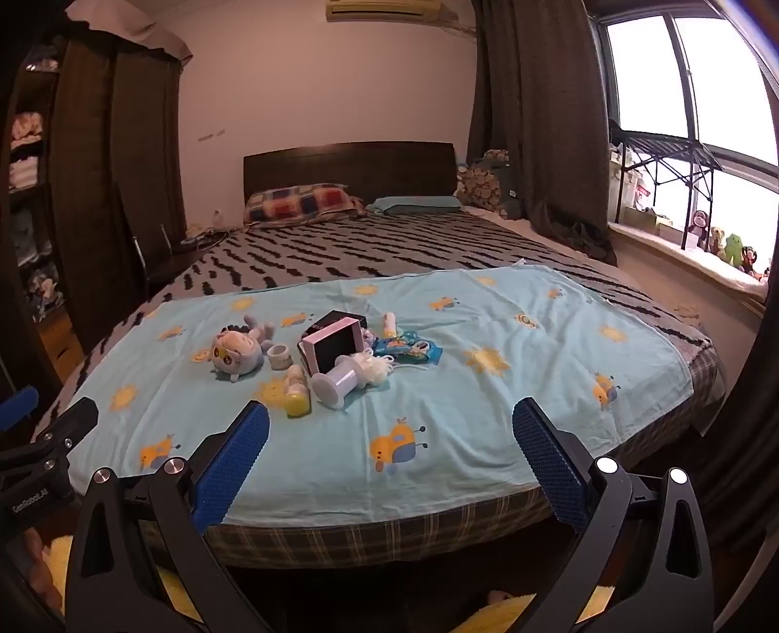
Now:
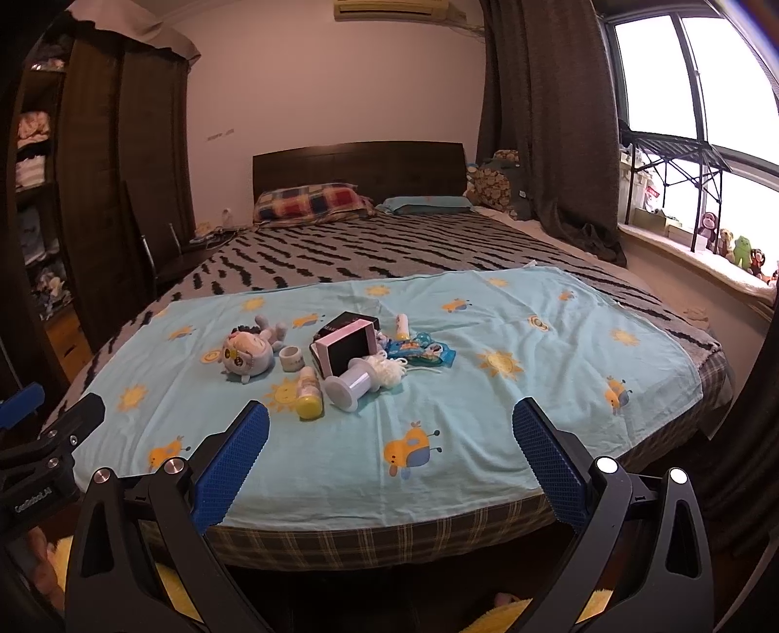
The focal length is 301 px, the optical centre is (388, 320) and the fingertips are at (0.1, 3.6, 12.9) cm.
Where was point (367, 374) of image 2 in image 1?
[353, 371]
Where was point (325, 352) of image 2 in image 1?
[312, 349]
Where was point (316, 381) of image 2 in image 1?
[303, 379]
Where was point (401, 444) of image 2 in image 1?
[387, 440]
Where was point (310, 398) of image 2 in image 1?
[298, 395]
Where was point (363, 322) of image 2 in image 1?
[350, 320]
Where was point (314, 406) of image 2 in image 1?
[302, 403]
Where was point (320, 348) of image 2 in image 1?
[307, 346]
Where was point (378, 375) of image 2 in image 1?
[364, 372]
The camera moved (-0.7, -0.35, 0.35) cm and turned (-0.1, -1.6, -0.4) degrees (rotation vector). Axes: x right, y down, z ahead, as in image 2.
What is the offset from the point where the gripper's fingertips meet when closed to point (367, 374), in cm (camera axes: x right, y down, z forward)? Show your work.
Match in image 1: (353, 371)
Lens distortion: small
With the camera's turn undone = (353, 371) rotated by (0.1, 1.6, 0.4) degrees = (361, 370)
Parallax in x = 361 - 367 = -6 px, too small to triangulate
Depth ~ 34.6 cm
Right of the camera = (x - centre x) * depth / focal length = (367 - 388) * 34.6 / 301 = -2.4 cm
Down from the camera = (y - centre y) * depth / focal length = (374 - 320) * 34.6 / 301 = 6.2 cm
Offset = (right, down, depth) - fingertips = (-2.4, 6.2, 34.6) - (0.1, 3.6, 12.9) = (-2.5, 2.6, 21.7) cm
Between the fingers? no
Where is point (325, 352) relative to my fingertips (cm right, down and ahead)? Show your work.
Match in image 1: (312, 349)
Lens distortion: small
With the camera's turn undone = (312, 349) rotated by (0.1, 1.6, 0.4) degrees = (321, 348)
Parallax in x = 321 - 325 = -4 px, too small to triangulate
Depth ~ 33.5 cm
Right of the camera = (x - centre x) * depth / focal length = (325 - 388) * 33.5 / 301 = -7.0 cm
Down from the camera = (y - centre y) * depth / focal length = (352 - 320) * 33.5 / 301 = 3.6 cm
Offset = (right, down, depth) - fingertips = (-7.0, 3.6, 33.5) - (0.1, 3.6, 12.9) = (-7.1, 0.0, 20.6) cm
Between the fingers? no
